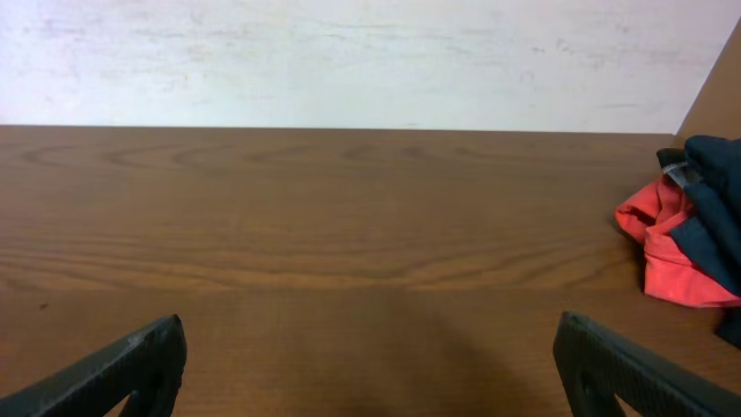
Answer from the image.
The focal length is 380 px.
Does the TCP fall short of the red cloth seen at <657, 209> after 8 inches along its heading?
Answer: Yes.
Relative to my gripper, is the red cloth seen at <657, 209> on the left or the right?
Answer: Right!
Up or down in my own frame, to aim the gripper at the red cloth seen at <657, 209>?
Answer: Down.
